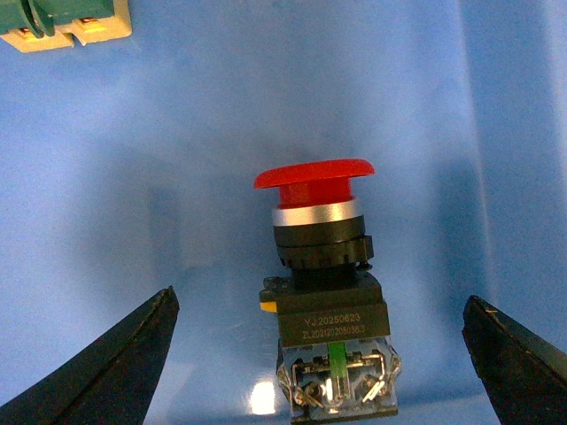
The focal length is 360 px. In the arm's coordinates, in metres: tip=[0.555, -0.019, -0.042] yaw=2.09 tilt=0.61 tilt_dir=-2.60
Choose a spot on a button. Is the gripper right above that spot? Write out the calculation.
Button: at (322, 291)
Spot straight below the gripper: (314, 292)
Offset right in the picture ≈ 0.002 m
Offset up in the picture ≈ 0.000 m
Picture right, in the arm's axes = (cos(yaw), sin(yaw)) = (cos(2.09), sin(2.09)) = (-0.496, 0.868)
Picture up, in the arm's axes = (-sin(yaw), cos(yaw)) = (-0.868, -0.496)
Move = offset right * picture right + offset up * picture up = 0.002 * (-0.496, 0.868) + 0.000 * (-0.868, -0.496) = (-0.001, 0.002) m
Target = tip + move = (0.555, -0.019) + (-0.001, 0.002) = (0.554, -0.017) m
Length of the move = sqrt((-0.001)^2 + 0.002^2) = 0.002 m
Lined up (within 0.02 m)? 0.002 < 0.02, so yes
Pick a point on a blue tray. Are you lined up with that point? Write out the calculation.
Blue tray: at (133, 178)
Spot straight below the gripper: (314, 292)
Offset right in the picture ≈ -0.067 m
Offset up in the picture ≈ 0.037 m
Picture right, in the arm's axes = (cos(yaw), sin(yaw)) = (cos(2.09), sin(2.09)) = (-0.496, 0.868)
Picture up, in the arm's axes = (-sin(yaw), cos(yaw)) = (-0.868, -0.496)
Move = offset right * picture right + offset up * picture up = -0.067 * (-0.496, 0.868) + 0.037 * (-0.868, -0.496) = (0.001, -0.077) m
Target = tip + move = (0.555, -0.019) + (0.001, -0.077) = (0.556, -0.096) m
Length of the move = sqrt(0.001^2 + (-0.077)^2) = 0.077 m
Lined up (within 0.02 m)? 0.077 >= 0.02, so no
